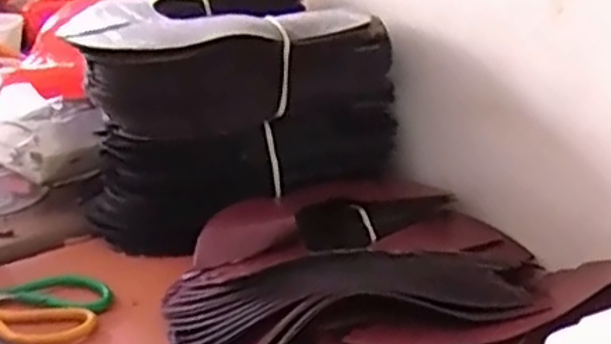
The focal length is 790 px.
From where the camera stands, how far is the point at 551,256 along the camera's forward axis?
75.1 centimetres

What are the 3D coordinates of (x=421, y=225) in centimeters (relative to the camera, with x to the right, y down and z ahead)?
(10.7, 5.0, 72.6)

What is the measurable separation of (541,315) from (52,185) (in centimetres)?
52.2

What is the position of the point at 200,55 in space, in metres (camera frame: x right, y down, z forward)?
(-0.090, -0.100, 0.677)

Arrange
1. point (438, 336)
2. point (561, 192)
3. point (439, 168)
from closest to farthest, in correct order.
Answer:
1. point (438, 336)
2. point (561, 192)
3. point (439, 168)

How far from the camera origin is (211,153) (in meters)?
0.741

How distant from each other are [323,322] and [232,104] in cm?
25.0

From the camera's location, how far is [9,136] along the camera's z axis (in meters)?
0.801

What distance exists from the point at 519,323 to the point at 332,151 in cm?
30.4

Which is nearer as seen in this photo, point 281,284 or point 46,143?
point 281,284

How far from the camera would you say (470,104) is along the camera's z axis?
80.7 cm

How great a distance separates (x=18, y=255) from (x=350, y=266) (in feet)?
1.209

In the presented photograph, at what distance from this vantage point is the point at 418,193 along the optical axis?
2.456ft

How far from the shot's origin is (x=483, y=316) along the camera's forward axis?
556mm

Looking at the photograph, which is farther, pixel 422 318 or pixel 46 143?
pixel 46 143

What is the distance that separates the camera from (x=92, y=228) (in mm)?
790

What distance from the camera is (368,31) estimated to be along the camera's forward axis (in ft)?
2.446

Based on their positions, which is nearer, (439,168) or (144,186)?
(144,186)

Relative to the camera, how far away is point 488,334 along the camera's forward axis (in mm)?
543

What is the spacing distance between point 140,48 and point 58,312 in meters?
0.240

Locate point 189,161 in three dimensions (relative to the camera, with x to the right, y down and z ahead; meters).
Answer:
(-0.109, -0.010, 0.737)

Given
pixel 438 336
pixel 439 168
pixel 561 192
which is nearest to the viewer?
pixel 438 336

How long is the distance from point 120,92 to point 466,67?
0.343m
